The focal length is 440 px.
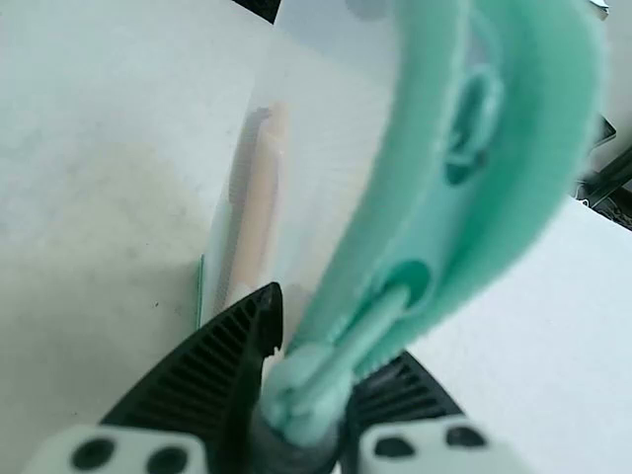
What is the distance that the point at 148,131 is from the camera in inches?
11.38

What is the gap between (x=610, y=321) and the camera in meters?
0.349

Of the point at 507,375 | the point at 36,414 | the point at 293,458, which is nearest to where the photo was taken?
the point at 293,458

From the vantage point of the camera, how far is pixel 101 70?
30.1 centimetres

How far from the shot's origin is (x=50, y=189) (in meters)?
0.244

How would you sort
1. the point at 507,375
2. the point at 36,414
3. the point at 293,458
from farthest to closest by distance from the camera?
the point at 507,375 → the point at 36,414 → the point at 293,458

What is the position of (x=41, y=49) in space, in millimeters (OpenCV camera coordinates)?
(-187, -123, 292)

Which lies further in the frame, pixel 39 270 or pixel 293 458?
pixel 39 270

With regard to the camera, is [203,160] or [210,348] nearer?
[210,348]

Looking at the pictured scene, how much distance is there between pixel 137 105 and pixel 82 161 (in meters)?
0.060

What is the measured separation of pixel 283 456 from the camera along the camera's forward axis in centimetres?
8.4

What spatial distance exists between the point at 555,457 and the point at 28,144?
0.354 metres

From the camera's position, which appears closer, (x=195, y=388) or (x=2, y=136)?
(x=195, y=388)

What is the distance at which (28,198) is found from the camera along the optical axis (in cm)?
23.5

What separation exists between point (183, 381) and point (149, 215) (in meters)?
0.187

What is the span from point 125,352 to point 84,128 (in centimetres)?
14.4

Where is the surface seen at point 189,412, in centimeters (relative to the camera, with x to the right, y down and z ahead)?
(-2.6, 3.3, 8.4)

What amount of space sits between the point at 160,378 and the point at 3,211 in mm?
192

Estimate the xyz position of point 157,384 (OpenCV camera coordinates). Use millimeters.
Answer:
(-34, 29, 89)

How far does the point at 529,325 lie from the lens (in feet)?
1.025

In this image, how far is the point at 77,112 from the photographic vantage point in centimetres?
27.7

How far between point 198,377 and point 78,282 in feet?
0.540

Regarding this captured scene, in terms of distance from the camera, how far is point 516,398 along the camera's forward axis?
276 millimetres
